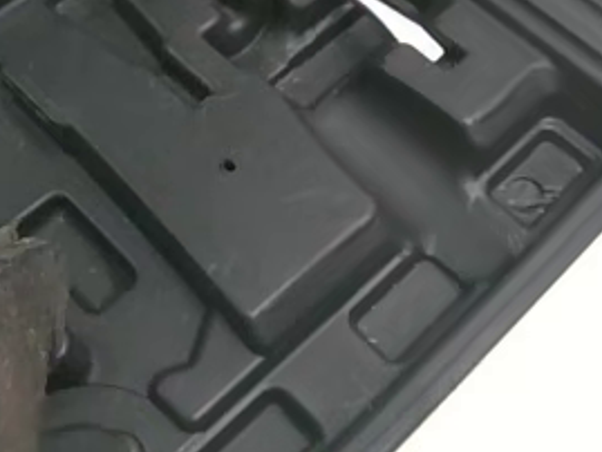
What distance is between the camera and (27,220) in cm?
20.3

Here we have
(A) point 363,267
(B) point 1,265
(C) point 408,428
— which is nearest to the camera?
(B) point 1,265

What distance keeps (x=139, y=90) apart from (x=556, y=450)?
124mm

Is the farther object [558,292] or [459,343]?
[558,292]

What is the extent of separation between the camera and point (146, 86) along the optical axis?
0.208 meters

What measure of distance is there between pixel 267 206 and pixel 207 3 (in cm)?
5.9

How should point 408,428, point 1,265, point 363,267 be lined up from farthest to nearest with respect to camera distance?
point 363,267 > point 408,428 > point 1,265

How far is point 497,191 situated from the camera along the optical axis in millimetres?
204

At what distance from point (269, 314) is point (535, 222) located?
0.067 metres

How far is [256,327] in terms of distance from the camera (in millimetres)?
185

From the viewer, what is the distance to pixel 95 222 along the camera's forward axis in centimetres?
20.2

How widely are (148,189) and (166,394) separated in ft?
0.148

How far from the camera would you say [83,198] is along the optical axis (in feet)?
0.672

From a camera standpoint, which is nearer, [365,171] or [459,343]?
[459,343]

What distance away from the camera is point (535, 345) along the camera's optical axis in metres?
0.197

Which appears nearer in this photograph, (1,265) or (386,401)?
(1,265)

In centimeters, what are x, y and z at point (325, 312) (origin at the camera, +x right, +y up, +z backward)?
(0.5, -1.8, -19.1)

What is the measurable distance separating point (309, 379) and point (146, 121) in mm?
70

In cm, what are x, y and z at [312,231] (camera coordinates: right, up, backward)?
(0.2, -0.1, -19.4)

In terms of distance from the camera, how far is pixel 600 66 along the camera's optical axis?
20.7 cm

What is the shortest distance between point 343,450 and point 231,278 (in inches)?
1.78

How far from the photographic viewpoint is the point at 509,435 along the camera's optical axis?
0.620 ft

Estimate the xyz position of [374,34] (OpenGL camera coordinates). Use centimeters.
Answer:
(1.9, 4.8, -21.9)
